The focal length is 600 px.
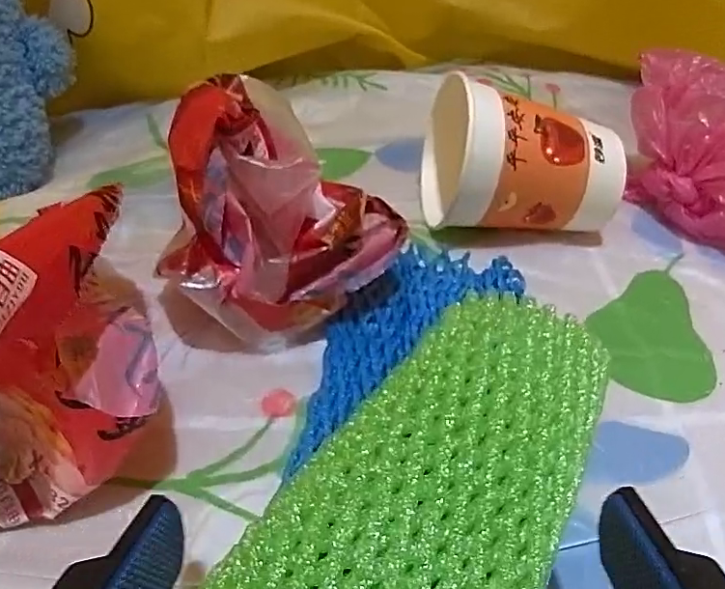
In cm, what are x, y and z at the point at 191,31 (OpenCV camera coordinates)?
(-9.7, -15.1, 30.2)

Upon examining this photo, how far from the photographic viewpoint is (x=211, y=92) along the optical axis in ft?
0.595

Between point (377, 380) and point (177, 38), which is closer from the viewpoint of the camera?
point (377, 380)

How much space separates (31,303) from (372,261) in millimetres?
113

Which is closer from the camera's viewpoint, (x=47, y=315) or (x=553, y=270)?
(x=47, y=315)

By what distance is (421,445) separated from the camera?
127 millimetres

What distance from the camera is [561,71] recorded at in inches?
15.61

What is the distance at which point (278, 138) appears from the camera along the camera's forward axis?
191 mm

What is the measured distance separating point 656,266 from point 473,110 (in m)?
0.117

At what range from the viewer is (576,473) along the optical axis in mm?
127

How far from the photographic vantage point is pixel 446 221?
24.9 cm

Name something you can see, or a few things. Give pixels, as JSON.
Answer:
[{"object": "green foam net", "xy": [408, 533]}, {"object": "blue foam net", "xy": [359, 330]}]

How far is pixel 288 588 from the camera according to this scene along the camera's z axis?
0.338 ft

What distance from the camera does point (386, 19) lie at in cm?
39.7

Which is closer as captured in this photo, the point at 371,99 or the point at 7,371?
the point at 7,371

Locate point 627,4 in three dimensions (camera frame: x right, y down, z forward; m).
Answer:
(0.179, -0.206, 0.343)

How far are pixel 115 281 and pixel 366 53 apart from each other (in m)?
0.254

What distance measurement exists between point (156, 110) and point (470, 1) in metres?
0.227
